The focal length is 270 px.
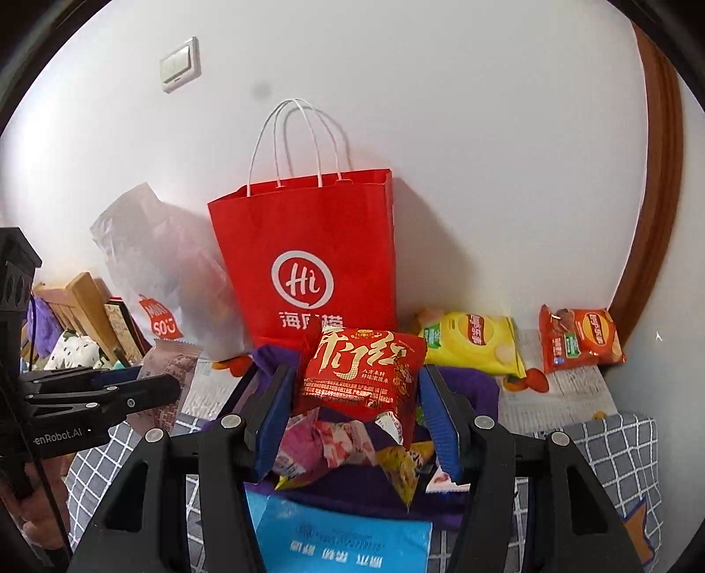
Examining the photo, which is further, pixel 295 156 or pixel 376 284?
pixel 295 156

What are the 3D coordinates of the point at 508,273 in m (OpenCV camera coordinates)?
(0.245, -0.043, 0.396)

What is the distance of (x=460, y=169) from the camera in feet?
1.053

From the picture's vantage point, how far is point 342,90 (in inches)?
10.93

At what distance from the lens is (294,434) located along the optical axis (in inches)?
9.61

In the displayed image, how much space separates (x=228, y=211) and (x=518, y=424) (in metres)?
0.462

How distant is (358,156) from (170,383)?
339 millimetres

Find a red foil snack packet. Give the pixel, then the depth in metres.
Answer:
[359,369], 0.111 metres

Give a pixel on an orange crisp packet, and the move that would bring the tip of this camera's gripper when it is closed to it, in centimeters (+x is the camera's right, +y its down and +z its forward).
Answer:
[580,336], offset (37.7, 2.7, 21.8)

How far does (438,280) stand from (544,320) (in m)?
0.209

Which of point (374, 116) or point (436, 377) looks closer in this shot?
point (436, 377)

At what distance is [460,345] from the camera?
37.4 cm

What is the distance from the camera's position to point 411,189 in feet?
1.153

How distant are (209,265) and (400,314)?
1.103 feet

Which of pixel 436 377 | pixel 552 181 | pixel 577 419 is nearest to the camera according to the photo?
pixel 436 377

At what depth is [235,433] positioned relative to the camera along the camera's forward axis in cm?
6.9

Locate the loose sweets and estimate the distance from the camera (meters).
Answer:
(335, 444), 0.261 meters

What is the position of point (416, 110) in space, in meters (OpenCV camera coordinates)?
(0.074, -0.243, 0.282)

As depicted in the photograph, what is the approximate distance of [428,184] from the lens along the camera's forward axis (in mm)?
343

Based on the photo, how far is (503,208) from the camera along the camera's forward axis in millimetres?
340

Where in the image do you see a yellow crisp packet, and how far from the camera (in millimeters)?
[473,341], 377 millimeters
